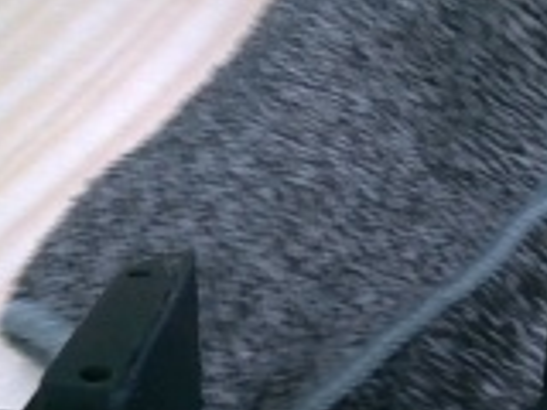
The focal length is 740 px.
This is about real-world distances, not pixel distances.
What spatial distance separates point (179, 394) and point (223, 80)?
0.091m

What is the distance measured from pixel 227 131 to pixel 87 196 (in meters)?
0.031

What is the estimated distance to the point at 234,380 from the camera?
13.1 cm

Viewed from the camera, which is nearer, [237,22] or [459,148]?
[459,148]

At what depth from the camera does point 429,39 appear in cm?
15.8

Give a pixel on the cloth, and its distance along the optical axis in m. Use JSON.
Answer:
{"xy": [411, 155], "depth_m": 0.151}

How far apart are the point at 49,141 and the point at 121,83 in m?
0.021

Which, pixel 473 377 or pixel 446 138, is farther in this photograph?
pixel 446 138

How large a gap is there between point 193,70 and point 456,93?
60 millimetres

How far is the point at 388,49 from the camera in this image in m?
0.161

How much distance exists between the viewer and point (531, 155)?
0.474 ft

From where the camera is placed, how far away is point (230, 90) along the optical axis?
16.3cm

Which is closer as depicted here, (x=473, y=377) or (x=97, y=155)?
(x=473, y=377)

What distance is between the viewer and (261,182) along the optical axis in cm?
15.0

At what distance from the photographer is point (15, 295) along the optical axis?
0.143 meters

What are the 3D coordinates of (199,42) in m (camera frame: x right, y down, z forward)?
(-0.017, -0.037, 0.177)

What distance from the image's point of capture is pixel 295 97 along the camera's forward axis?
0.524 ft

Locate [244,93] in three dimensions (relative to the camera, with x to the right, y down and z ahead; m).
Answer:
(-0.006, -0.023, 0.162)
